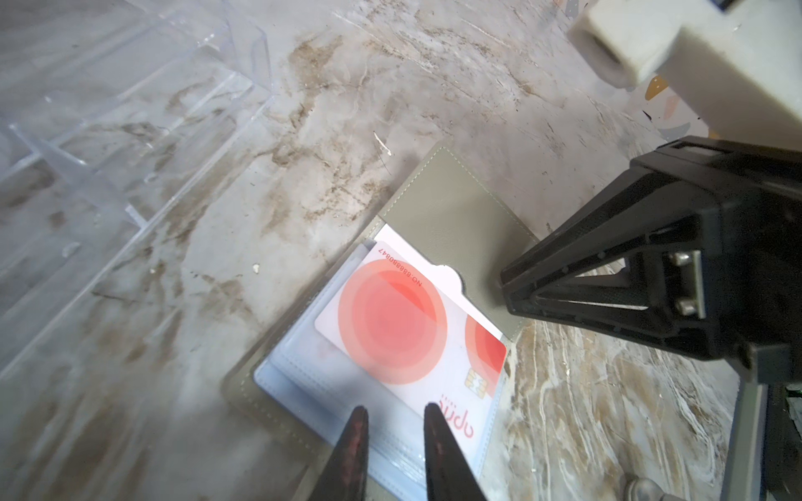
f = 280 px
How should I move — left/right, up/down — so the gripper aims at the taupe card holder at (447,214)?
2.9cm right and 3.6cm up, roughly.
lateral/vertical alignment correction for the white-pinkish card at (391,320)
Needs 0.2cm left and 0.7cm up to point at the white-pinkish card at (391,320).
how far forward along the gripper's pointing direction is the white-pinkish card at (391,320) relative to the finger tips
The white-pinkish card at (391,320): 4.1cm.
distance from camera to the taupe card holder at (447,214)?
16.3cm.
